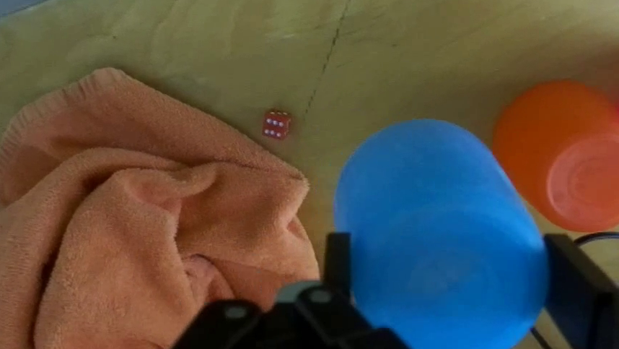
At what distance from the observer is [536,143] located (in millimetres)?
267

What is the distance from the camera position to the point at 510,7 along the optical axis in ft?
1.02

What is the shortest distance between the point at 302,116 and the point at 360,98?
40 mm

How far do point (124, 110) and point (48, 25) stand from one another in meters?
0.07

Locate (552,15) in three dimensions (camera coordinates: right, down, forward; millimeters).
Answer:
(142, -93, 307)

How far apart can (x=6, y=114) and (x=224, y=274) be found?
0.19m

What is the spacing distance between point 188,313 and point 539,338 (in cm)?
24.6

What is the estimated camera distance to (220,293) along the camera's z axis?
1.233ft

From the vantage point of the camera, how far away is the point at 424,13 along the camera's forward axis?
0.32 metres

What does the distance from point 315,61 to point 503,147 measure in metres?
0.13

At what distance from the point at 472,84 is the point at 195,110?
7.05 inches

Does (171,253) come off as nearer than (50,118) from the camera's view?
Yes

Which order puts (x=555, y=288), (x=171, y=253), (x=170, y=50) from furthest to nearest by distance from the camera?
(x=170, y=50)
(x=171, y=253)
(x=555, y=288)

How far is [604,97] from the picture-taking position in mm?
307

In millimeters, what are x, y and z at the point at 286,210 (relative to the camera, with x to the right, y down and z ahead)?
(-14, 23, 339)

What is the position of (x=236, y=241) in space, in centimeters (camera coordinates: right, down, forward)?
(-4.6, 4.3, 33.8)

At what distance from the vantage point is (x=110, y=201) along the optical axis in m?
0.32

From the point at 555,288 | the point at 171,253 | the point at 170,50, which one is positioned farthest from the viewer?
the point at 170,50

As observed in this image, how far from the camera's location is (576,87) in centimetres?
30.2

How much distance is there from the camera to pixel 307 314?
0.11 meters

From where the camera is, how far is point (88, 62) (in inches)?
14.61

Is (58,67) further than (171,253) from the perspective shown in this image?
Yes

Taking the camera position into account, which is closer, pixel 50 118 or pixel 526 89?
pixel 526 89
